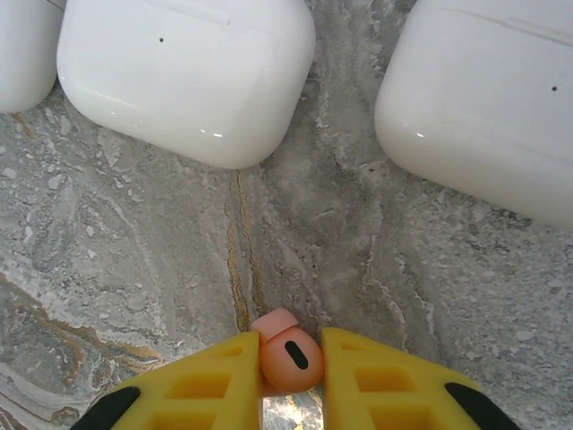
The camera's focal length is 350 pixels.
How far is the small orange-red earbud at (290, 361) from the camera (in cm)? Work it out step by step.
Actual size ≈ 2.0 cm
Endpoints: (281, 308), (296, 391)
Size in pixels = √((296 - 281)² + (391 - 308)²) = 84 px
Depth = focal length × actual size / size in pixels = 350 × 2.0 / 84 = 8.3 cm
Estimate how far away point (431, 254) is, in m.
0.09
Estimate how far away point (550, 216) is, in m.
0.07
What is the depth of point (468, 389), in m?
0.06
